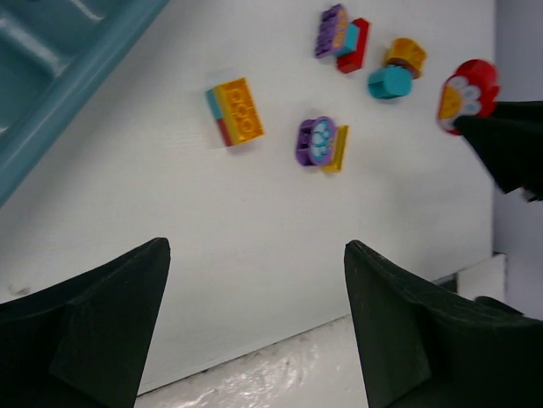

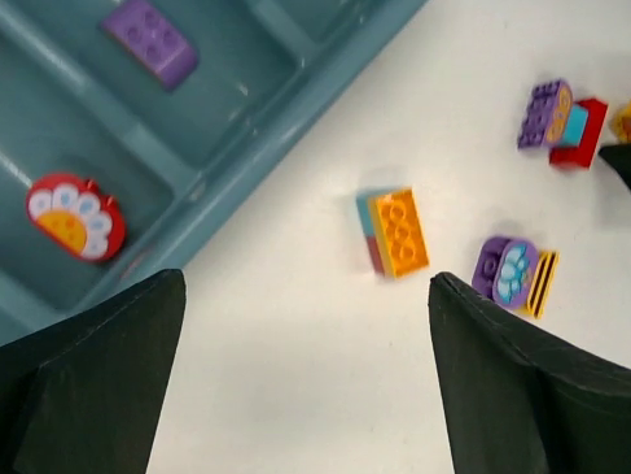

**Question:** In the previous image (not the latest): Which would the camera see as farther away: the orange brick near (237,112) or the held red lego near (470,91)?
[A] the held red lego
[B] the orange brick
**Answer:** [B]

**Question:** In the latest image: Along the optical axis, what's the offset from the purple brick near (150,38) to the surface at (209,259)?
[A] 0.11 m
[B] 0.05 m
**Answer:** [B]

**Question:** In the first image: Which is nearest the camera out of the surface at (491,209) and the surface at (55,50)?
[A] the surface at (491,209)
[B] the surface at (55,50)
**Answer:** [B]

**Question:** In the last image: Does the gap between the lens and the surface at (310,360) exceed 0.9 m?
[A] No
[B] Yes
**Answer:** [A]

